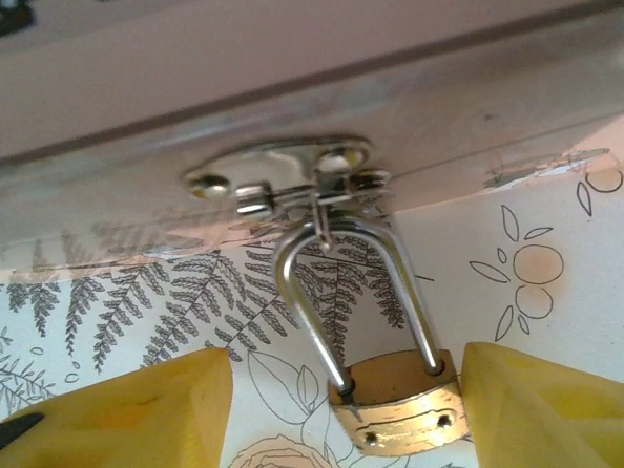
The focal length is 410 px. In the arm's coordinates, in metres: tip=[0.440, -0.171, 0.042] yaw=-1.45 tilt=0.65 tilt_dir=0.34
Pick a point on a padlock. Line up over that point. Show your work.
Padlock: at (402, 410)
Going straight down, the gripper lands at: (346, 366)
Offset right in the image: about 0.012 m
Offset up in the image: about -0.009 m
Image right, in the arm's axes = (cos(yaw), sin(yaw)) = (cos(-1.45), sin(-1.45)) = (0.121, -0.993)
Image up, in the arm's axes = (-sin(yaw), cos(yaw)) = (0.993, 0.121)
Move = offset right * image right + offset up * image up = 0.012 * (0.121, -0.993) + (-0.009) * (0.993, 0.121) = (-0.007, -0.013) m
New position = tip + move = (0.440, -0.171) + (-0.007, -0.013) = (0.433, -0.184) m
Length of the move = sqrt((-0.007)^2 + (-0.013)^2) = 0.015 m
Lined up before the move (within 0.02 m)? 0.015 < 0.02, so yes
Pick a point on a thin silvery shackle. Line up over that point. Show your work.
Thin silvery shackle: at (356, 279)
Going straight down, the gripper lands at: (346, 366)
Offset right in the image: about 0.000 m
Offset up in the image: about 0.021 m
Image right, in the arm's axes = (cos(yaw), sin(yaw)) = (cos(-1.45), sin(-1.45)) = (0.121, -0.993)
Image up, in the arm's axes = (-sin(yaw), cos(yaw)) = (0.993, 0.121)
Move = offset right * image right + offset up * image up = 0.000 * (0.121, -0.993) + 0.021 * (0.993, 0.121) = (0.021, 0.003) m
New position = tip + move = (0.440, -0.171) + (0.021, 0.003) = (0.461, -0.168) m
Length of the move = sqrt(0.021^2 + 0.003^2) = 0.021 m
Lined up before the move (within 0.02 m)? 0.021 >= 0.02, so no
